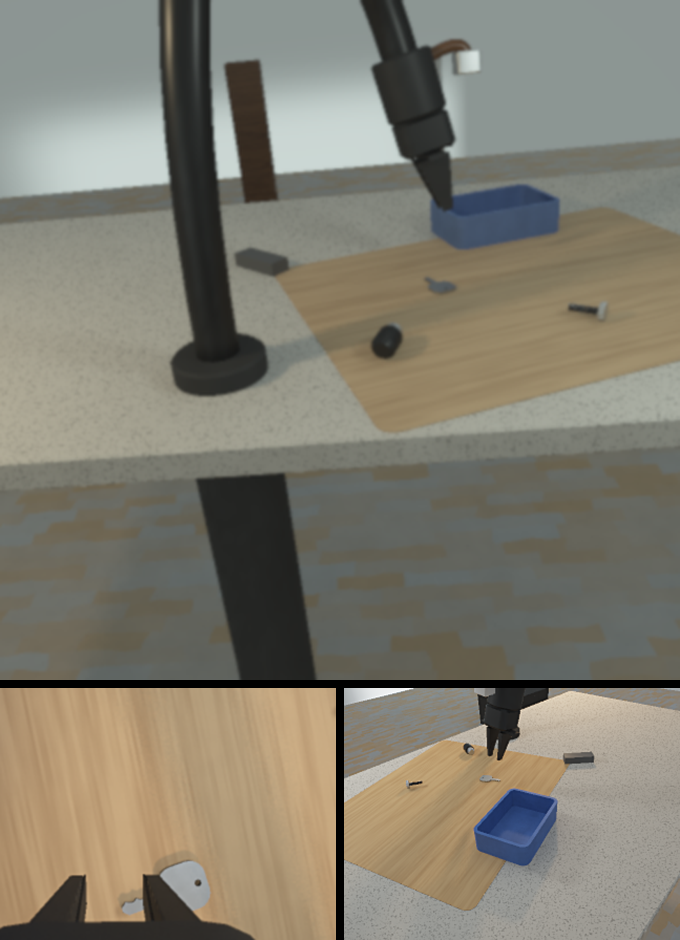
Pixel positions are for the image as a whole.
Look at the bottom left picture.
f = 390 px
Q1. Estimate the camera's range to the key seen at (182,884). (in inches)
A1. 8.8 in.

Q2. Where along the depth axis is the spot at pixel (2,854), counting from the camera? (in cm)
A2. 20.0 cm.

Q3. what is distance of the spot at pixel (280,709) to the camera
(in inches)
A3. 9.5 in.

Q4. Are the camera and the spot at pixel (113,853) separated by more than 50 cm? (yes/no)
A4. No.

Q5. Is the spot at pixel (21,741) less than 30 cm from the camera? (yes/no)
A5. Yes.

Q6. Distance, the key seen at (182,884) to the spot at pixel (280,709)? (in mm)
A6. 118 mm.

